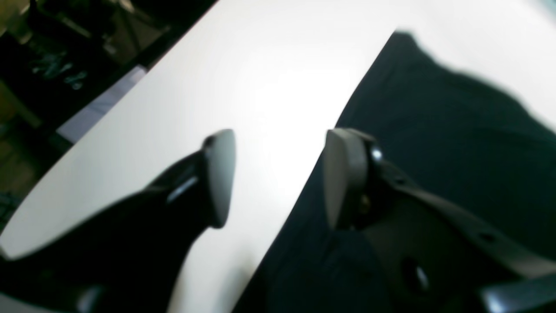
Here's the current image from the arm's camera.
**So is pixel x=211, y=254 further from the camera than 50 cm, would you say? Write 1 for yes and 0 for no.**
0

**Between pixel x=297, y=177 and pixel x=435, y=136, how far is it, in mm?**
Looks like 164 mm.

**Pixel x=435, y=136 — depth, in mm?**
The depth is 265 mm.

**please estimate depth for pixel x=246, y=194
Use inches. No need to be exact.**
I'd say 9 in.

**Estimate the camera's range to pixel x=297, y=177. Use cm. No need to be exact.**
About 25 cm from the camera.

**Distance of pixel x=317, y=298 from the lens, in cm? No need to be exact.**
Maybe 20 cm.

